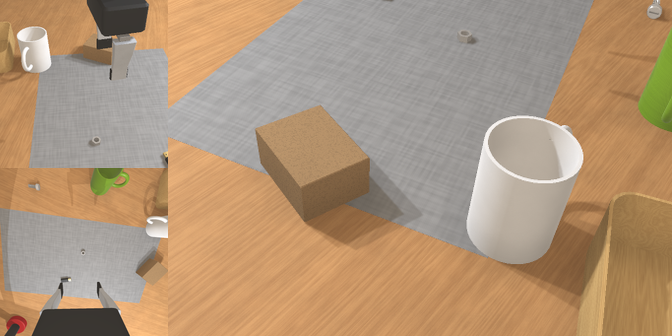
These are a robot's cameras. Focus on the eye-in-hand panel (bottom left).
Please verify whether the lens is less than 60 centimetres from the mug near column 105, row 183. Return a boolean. true
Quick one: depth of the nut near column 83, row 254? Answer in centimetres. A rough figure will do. 37 centimetres
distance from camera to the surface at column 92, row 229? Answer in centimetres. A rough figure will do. 36 centimetres
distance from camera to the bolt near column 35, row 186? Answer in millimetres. 300 millimetres
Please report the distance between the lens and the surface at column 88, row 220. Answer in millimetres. 352 millimetres
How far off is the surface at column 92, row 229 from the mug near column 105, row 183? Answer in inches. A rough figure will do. 6 inches
